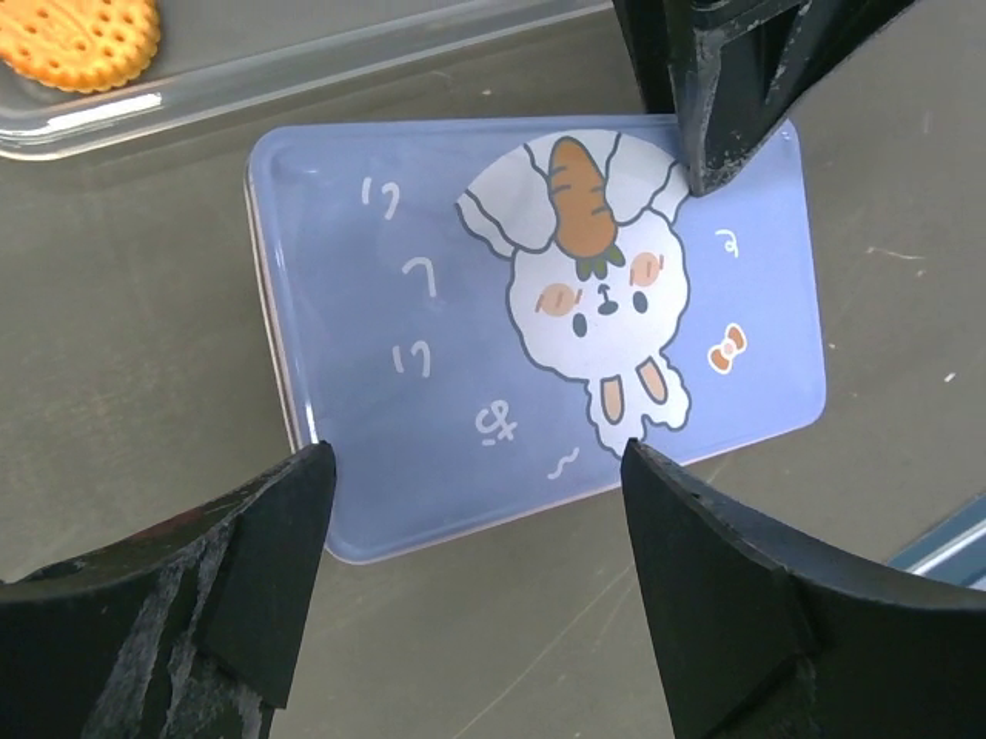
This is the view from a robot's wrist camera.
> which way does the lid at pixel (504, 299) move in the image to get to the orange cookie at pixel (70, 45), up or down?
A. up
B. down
A
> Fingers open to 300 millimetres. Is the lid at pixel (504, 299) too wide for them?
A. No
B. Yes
A
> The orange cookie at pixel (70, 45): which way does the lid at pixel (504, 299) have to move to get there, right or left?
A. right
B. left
B
